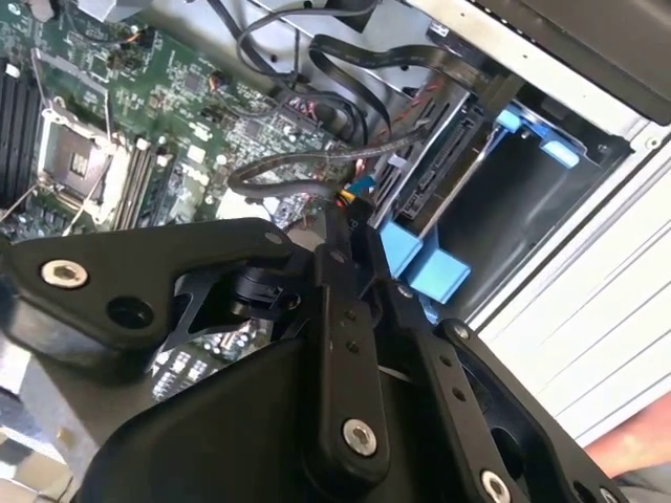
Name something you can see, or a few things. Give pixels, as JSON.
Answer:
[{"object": "black wire", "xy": [281, 190]}]

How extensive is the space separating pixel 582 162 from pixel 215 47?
0.28m

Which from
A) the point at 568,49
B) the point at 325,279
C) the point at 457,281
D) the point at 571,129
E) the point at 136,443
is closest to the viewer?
the point at 136,443

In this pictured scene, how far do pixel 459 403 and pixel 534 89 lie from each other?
14.3 centimetres

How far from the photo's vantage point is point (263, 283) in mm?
106

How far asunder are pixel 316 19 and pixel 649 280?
342mm

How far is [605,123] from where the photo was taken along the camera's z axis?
16.0 cm

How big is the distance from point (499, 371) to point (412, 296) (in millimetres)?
32

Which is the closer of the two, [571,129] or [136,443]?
[136,443]

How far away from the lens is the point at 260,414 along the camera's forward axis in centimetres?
6.9

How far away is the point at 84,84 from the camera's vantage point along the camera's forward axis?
1.135ft

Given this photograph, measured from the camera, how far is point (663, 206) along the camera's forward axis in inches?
12.74

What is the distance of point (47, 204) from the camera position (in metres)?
0.41

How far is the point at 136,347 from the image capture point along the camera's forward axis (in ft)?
0.22

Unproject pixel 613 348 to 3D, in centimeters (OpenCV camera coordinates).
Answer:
(26.3, 9.3, 38.7)

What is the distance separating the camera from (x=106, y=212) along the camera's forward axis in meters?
0.40

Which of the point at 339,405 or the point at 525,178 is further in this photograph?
the point at 525,178

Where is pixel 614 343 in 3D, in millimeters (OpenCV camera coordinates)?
(263, 88, 384)
